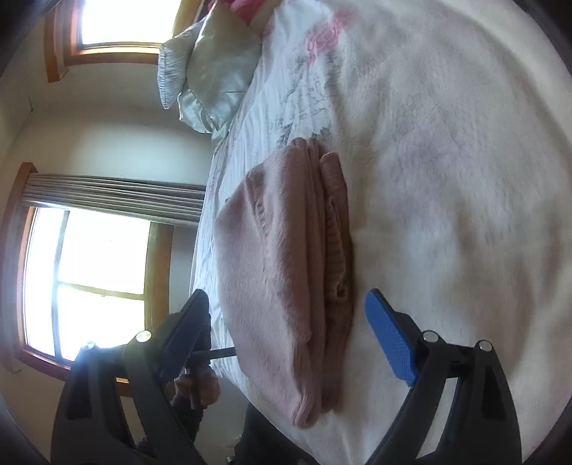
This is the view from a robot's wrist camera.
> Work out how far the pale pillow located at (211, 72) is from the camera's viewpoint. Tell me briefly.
The pale pillow located at (211, 72) sits about 67.2 centimetres away.
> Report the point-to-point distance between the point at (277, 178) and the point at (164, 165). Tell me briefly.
Just about 191.8 centimetres.
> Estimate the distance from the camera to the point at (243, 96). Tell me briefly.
Roughly 72.5 centimetres from the viewpoint.
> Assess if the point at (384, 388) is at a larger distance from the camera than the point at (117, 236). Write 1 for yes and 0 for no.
0
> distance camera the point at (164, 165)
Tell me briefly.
166.9 centimetres or so.
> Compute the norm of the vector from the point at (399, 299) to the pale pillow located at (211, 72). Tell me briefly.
Estimated: 96.7 centimetres.
